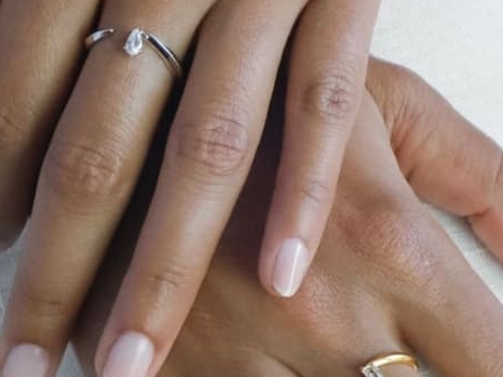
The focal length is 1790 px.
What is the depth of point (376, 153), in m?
0.384
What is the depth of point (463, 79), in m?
0.402
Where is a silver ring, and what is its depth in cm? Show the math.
Location: (139, 47)
Opposite edges: (90, 34), (180, 62)
Size in the image = √((180 − 90)² + (62 − 34)²) = 94 px
Actual size ≈ 1.9 cm
Distance from the camera = focal length × actual size ÷ size in the image = 1790 × 1.9 ÷ 94 = 36.2 cm
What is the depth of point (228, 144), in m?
0.356
